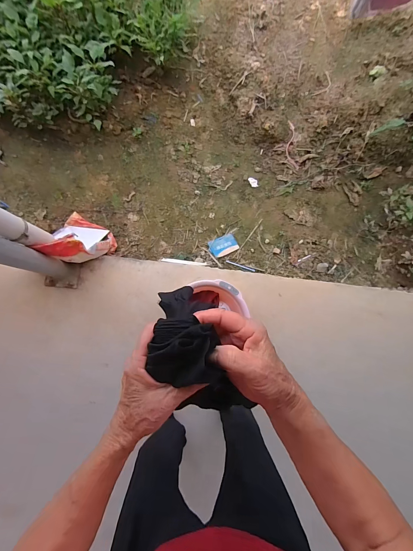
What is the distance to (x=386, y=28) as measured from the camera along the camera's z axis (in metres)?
1.363

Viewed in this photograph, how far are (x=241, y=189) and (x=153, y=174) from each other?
45.4 cm

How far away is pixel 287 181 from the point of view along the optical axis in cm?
132.5

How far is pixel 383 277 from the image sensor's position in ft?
4.045

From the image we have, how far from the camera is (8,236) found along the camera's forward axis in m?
0.805

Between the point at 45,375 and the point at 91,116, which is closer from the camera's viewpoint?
the point at 45,375

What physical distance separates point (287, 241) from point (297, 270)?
149 mm

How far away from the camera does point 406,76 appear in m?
1.339

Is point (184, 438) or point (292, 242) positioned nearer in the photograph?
point (184, 438)

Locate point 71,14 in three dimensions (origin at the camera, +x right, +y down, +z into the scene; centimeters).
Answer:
(-58.1, -112.3, 115.2)

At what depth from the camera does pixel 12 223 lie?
0.805 metres

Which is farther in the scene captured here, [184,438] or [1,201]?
[1,201]

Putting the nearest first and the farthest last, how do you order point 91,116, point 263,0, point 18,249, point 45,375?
point 18,249 → point 45,375 → point 91,116 → point 263,0

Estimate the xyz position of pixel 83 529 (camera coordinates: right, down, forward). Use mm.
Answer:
(-118, 244, 258)

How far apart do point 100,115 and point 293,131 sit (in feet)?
3.113

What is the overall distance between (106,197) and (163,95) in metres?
0.597

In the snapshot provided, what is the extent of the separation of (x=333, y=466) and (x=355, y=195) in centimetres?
135.6

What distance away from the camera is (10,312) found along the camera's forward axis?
111.2 cm

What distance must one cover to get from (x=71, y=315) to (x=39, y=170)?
0.776 meters

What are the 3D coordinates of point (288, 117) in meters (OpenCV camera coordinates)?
(0.406, -0.782, 1.326)

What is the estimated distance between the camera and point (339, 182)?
1328mm

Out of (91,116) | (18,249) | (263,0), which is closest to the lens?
(18,249)

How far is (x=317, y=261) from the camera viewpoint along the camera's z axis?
1242 millimetres
